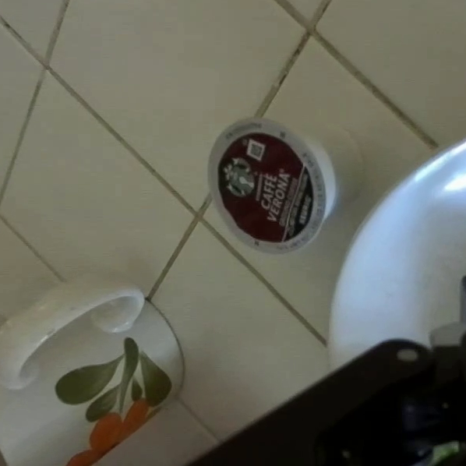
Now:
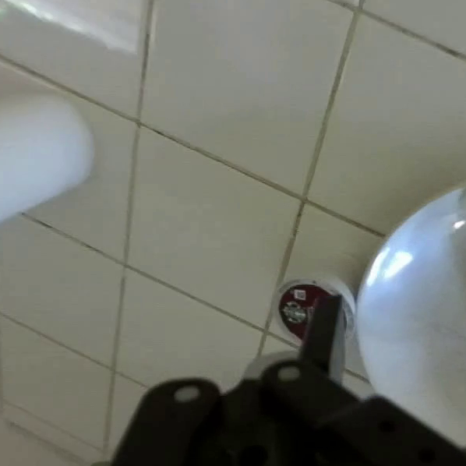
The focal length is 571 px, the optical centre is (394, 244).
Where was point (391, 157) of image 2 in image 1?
out of view
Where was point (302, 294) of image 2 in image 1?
[259, 151]
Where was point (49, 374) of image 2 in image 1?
out of view
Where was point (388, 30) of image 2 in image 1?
out of view
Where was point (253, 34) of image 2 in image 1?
out of view
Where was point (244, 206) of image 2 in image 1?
[224, 19]
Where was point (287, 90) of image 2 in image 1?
out of view
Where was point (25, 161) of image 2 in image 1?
out of view
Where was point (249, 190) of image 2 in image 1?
out of view
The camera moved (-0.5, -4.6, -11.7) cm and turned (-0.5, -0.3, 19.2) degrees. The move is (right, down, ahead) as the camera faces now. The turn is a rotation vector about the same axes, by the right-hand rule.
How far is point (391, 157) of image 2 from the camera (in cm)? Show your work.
Same point in image 1: out of view, so can't triangulate
Depth by eye ≈ 31.9 cm
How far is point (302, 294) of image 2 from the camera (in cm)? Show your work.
Same point in image 1: (259, 151)
Lens distortion: small
Corrected for the turn = (259, 151) rotated by (0.5, 0.3, -19.2) degrees = (238, 195)
Shift in y = 195 - 294 = -99 px
Pixels from centre = 195 - 244 = -49 px
Depth = (focal length * move down - pixels from centre * move ahead) / shift = (571 * (-4.6) - (-49) * (-11.7)) / (-99) = (-2626.6 - 573.3) / (-99) = -3199.9 / (-99) = 32.3 cm
